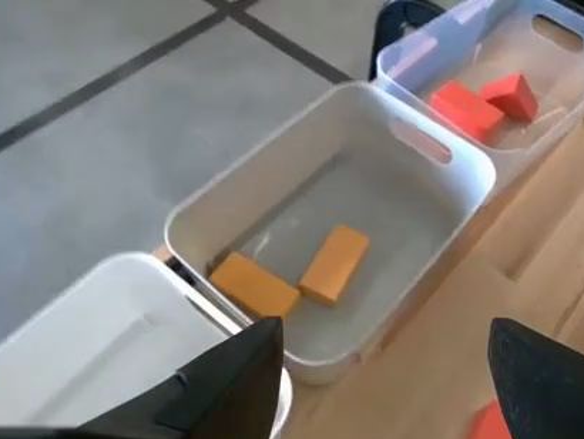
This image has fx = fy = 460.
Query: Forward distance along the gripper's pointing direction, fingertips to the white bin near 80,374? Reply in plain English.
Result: Approx. 6.4 inches.
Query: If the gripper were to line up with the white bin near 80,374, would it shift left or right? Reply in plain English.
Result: The white bin near 80,374? left.
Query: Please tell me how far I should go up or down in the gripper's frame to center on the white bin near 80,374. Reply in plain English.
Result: Estimate: 4.7 inches down.
